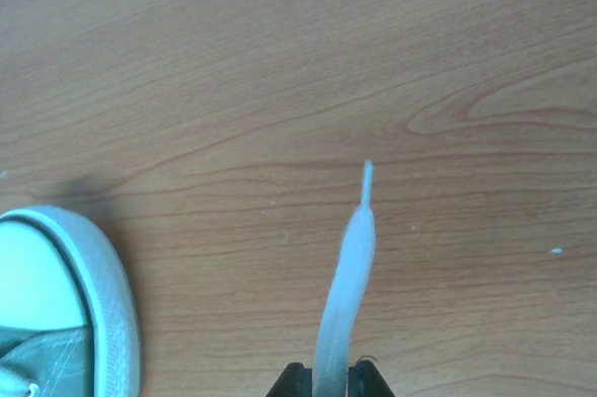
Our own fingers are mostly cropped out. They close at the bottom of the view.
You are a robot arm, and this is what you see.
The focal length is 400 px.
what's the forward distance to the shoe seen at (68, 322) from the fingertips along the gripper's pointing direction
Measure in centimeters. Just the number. 7.0
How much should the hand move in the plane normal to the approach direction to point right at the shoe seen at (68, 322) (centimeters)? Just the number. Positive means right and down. [-11.8, 3.8]
